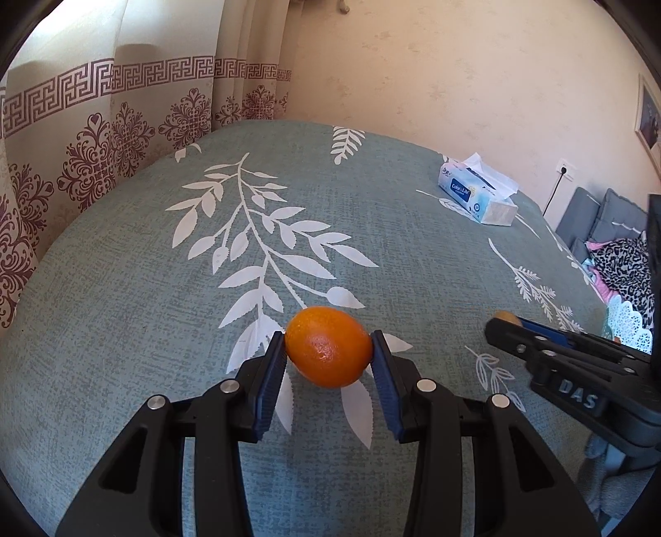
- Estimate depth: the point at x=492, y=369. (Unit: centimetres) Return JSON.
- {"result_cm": 15.7}
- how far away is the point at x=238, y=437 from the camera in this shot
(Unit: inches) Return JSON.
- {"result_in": 2.4}
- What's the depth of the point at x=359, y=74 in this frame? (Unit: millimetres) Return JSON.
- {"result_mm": 812}
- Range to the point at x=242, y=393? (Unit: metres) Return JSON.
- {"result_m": 0.072}
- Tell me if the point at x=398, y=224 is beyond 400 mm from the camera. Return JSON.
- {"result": false}
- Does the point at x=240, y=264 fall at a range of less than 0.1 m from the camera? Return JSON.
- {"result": false}
